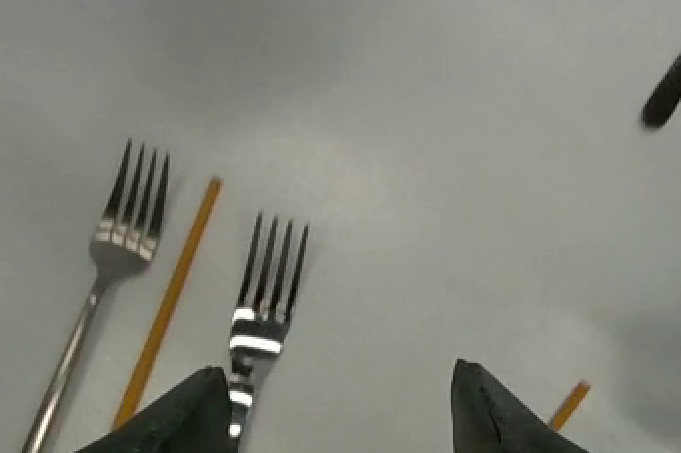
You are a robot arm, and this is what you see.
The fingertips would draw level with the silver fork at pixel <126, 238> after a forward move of 149 mm.
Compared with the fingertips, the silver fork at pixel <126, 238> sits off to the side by 97 mm left.
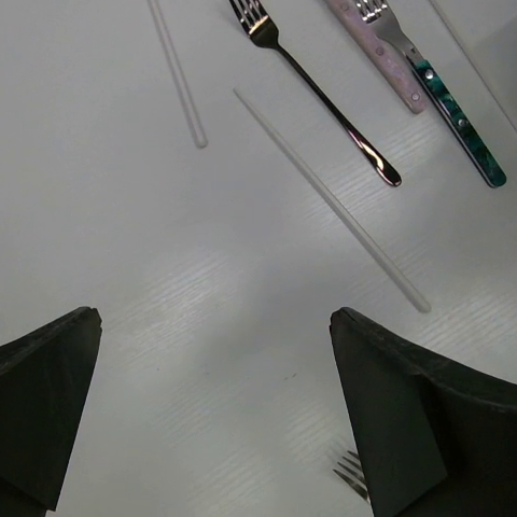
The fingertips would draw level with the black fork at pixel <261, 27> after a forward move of 282 mm.
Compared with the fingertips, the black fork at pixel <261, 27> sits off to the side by 31 mm right.
